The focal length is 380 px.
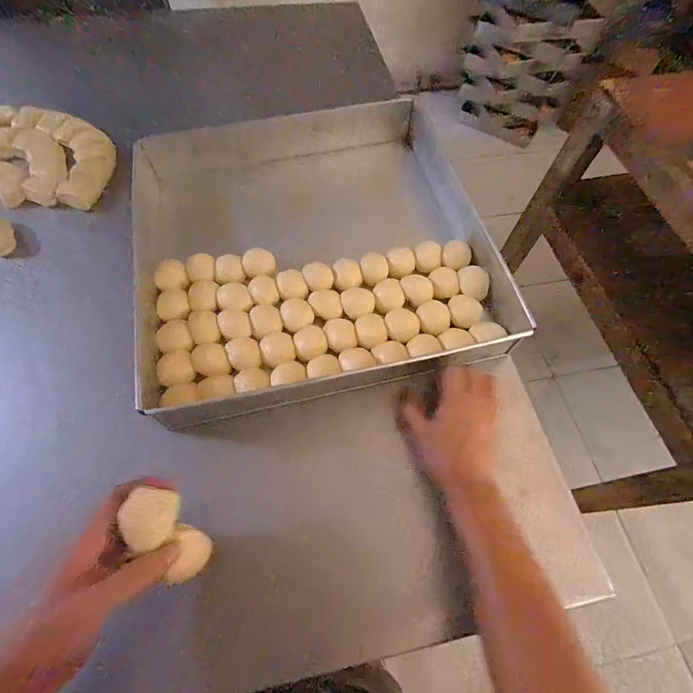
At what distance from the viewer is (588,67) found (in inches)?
68.08

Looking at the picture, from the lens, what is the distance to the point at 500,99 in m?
1.842

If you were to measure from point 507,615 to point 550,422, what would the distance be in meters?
1.281

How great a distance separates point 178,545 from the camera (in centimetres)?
29.8

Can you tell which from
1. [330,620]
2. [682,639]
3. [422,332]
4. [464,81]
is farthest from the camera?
[464,81]

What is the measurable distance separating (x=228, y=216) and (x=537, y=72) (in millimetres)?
1847

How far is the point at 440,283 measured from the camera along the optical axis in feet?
1.593

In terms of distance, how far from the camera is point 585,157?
0.898m

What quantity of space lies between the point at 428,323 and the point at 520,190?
2.044 meters

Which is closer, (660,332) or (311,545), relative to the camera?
(311,545)

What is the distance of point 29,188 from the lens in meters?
0.541

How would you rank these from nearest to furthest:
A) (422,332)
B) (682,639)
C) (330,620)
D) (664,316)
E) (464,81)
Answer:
(330,620) < (422,332) < (664,316) < (682,639) < (464,81)

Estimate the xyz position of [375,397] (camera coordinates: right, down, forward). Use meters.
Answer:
(0.033, 0.057, 0.434)

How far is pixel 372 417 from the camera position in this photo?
1.421 feet

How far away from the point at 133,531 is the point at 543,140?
7.725 ft

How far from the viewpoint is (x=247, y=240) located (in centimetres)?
64.9

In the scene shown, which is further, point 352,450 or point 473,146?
point 473,146

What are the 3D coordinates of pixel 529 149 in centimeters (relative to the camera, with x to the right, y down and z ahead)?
(95.1, -102.7, 200.1)

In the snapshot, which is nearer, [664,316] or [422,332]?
[422,332]

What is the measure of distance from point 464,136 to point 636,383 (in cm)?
167.8

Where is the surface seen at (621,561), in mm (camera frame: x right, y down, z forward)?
(856, 671, 1198)

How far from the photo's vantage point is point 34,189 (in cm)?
54.4

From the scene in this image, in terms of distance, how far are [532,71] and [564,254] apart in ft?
4.193
